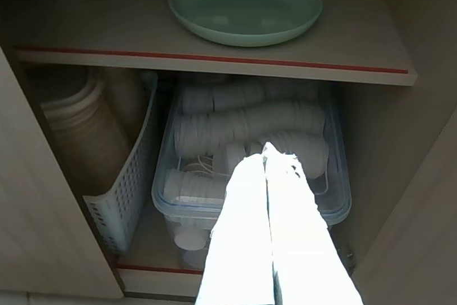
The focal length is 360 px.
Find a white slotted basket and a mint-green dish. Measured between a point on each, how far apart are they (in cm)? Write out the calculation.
White slotted basket: at (114, 208), depth ~ 61.6 cm
Mint-green dish: at (240, 11), depth ~ 51.2 cm
Offset across the image ~ 35.5 cm
Depth offset = 61.6 - 51.2 = 10.4 cm
Distance = sqrt(offset across the image**2 + depth offset**2) = sqrt(35.5**2 + 10.4**2) = 37.0 cm
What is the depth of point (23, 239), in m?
0.54
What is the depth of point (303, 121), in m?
0.68
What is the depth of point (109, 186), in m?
0.62
